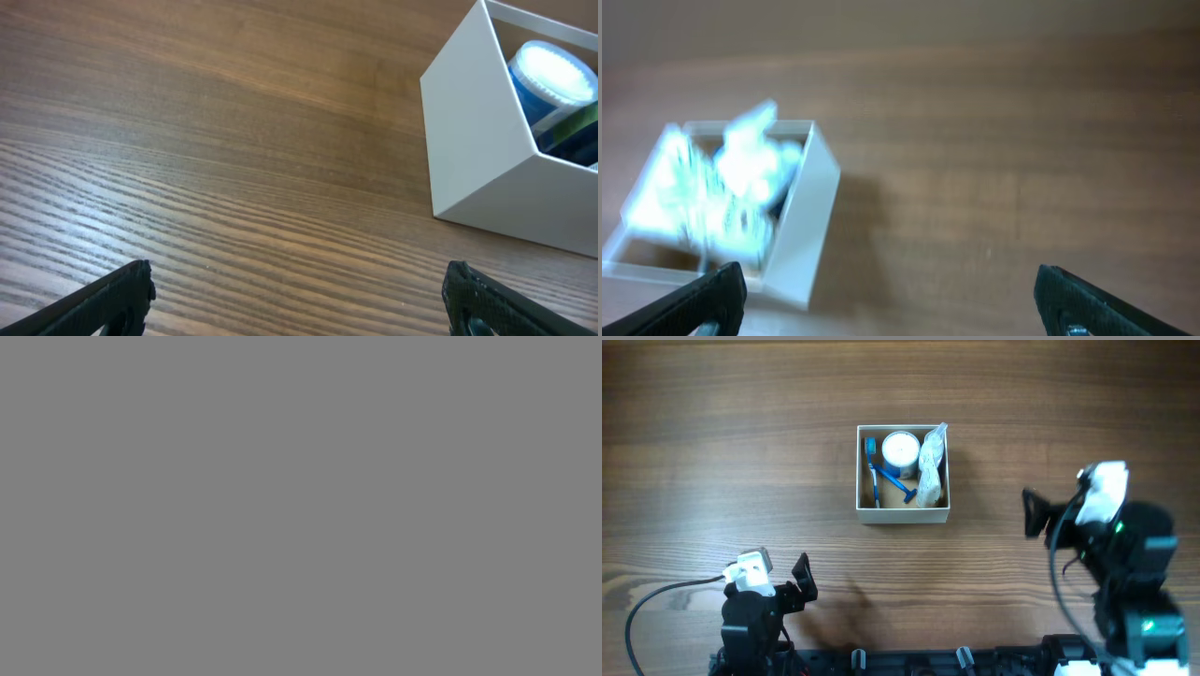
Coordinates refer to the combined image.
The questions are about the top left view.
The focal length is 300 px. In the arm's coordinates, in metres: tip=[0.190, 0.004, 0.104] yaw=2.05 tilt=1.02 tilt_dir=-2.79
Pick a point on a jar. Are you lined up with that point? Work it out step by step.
Jar: pixel (556, 75)
Spot straight below the gripper: (257, 315)
Error right in the picture ≈ 0.245 m
Error up in the picture ≈ 0.197 m
Picture right, in the arm's axes = (cos(yaw), sin(yaw)) = (cos(2.05), sin(2.05)) = (-0.461, 0.887)
Picture up, in the arm's axes = (-sin(yaw), cos(yaw)) = (-0.887, -0.461)
Move = error right · picture right + error up · picture up = 0.245 · (-0.461, 0.887) + 0.197 · (-0.887, -0.461) = (-0.288, 0.126) m
Target = tip + move = (0.190, 0.004) + (-0.288, 0.126) = (-0.098, 0.130) m
Distance to move = √((-0.288)² + 0.126²) = 0.314 m
Lined up (within 0.02 m)? 0.314 ≥ 0.02, so no
